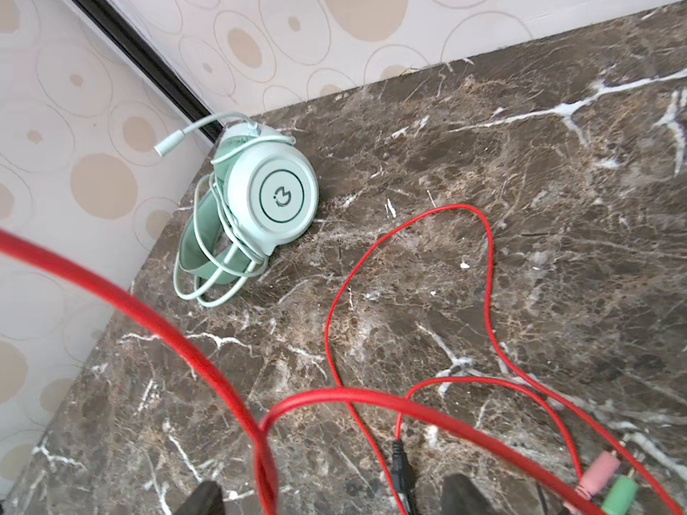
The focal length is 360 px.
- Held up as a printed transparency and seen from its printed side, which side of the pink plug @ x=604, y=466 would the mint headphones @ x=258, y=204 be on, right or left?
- Left.
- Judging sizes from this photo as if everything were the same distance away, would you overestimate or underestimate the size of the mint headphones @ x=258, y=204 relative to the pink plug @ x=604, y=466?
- Underestimate.
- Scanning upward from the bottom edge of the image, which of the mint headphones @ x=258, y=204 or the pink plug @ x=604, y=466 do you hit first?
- The pink plug.
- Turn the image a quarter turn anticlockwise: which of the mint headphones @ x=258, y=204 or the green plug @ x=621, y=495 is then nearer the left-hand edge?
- The mint headphones.
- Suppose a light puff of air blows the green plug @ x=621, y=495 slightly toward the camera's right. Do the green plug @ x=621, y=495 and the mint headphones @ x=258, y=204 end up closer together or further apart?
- Further apart.
